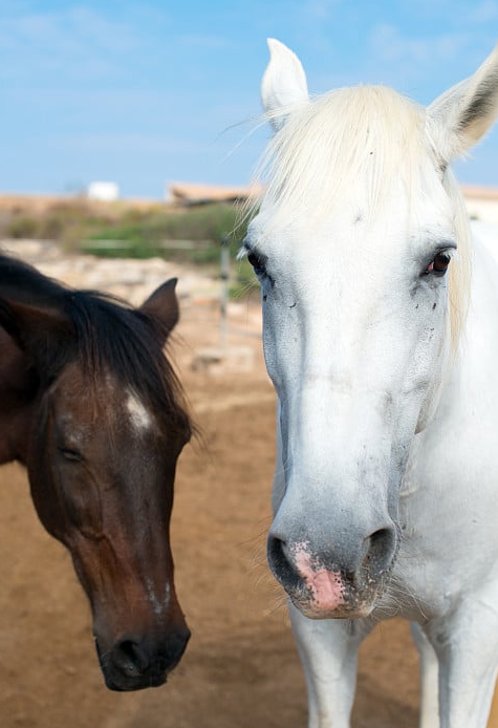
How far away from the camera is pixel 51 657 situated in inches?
171

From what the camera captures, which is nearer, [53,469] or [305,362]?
[305,362]

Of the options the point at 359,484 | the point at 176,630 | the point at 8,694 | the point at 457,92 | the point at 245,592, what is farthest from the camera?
the point at 245,592

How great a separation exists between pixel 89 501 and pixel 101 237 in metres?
27.2

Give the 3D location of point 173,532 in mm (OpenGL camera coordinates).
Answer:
(-548, -1223, -6054)

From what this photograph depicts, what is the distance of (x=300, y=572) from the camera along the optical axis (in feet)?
5.15

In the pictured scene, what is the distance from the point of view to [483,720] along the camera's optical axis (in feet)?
7.78

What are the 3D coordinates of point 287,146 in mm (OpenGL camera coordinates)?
(92, 514, -1957)

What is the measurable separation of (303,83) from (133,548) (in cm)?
148

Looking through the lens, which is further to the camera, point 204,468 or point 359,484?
point 204,468

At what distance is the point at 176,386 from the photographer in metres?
2.71

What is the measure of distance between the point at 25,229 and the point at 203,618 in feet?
98.5

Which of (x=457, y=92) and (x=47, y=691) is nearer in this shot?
(x=457, y=92)

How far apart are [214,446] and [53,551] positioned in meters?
2.58

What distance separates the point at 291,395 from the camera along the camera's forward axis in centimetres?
176

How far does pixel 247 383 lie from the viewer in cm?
1079

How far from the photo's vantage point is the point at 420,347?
5.98 feet

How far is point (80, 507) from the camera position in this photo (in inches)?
98.4

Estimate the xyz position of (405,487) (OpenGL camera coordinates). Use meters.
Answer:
(0.42, -0.33, -2.26)

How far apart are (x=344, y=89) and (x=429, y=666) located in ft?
7.92

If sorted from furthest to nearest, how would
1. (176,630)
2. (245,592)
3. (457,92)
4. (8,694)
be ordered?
1. (245,592)
2. (8,694)
3. (176,630)
4. (457,92)

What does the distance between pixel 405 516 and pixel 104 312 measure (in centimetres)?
117

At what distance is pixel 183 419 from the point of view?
8.60ft
